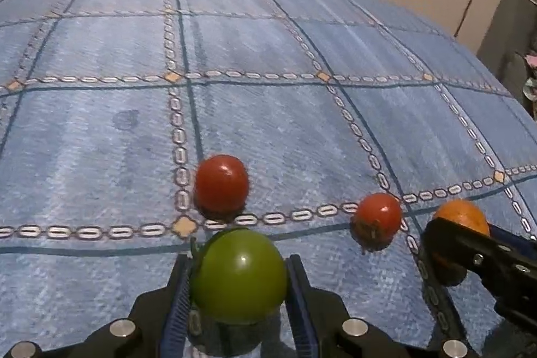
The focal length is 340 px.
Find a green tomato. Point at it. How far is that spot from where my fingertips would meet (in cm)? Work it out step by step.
Where the fingertips would meet: at (236, 269), depth ≈ 13.1 cm
Green tomato: at (238, 275), depth ≈ 10.3 cm
Forward = object depth - fingertip depth = 10.3 - 13.1 = -2.8 cm
Right of the fingertips ≈ 0.1 cm
Down from the fingertips ≈ -0.5 cm
Total distance = √(forward² + right² + down²) = √((-2.8)² + 0.1² + (-0.5)²) = 2.8 cm
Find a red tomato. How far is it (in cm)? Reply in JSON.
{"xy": [377, 219], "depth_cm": 16.2}
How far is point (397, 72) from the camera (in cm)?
29.9
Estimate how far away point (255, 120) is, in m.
0.225
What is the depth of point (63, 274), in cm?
13.6
